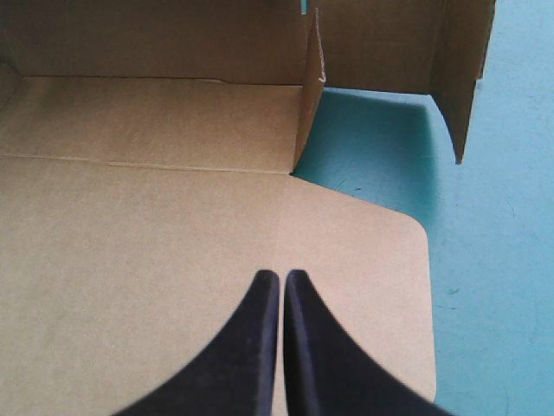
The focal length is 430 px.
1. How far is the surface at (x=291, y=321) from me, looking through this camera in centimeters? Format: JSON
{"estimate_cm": 9.3}
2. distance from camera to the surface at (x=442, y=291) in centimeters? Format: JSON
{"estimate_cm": 26.0}
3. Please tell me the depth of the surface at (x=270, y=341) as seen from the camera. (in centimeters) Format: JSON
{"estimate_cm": 8.3}
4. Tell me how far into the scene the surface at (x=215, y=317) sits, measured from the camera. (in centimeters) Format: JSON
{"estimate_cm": 26.1}
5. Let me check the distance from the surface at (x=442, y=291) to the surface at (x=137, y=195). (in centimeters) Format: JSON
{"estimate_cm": 22.0}
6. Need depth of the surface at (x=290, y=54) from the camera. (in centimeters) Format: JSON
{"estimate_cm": 33.5}
